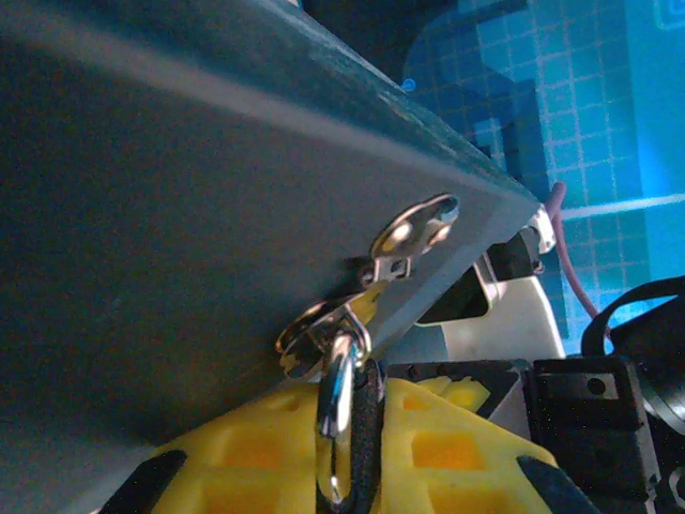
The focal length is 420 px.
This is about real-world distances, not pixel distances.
distance from the point at (x=614, y=343) to the point at (x=302, y=420)	19.5 cm
farther target (the point at (x=623, y=53), the point at (x=537, y=467))	the point at (x=623, y=53)
the point at (x=623, y=53) to the point at (x=650, y=278) straight line	30.1 cm
the point at (x=650, y=278) z distance from camera	56.7 cm
